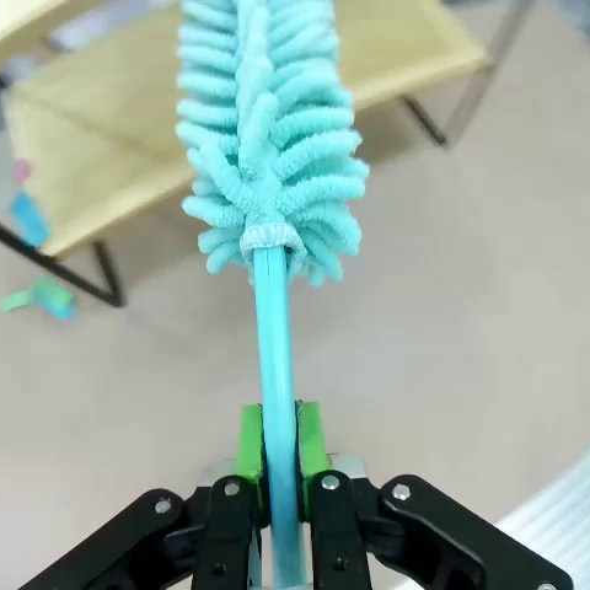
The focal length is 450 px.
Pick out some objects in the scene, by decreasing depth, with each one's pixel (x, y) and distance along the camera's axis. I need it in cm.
1. wooden shelf: [95, 124], 32.6 cm
2. pink sticky note: [22, 169], 32.4 cm
3. blue sticky note: [33, 230], 30.9 cm

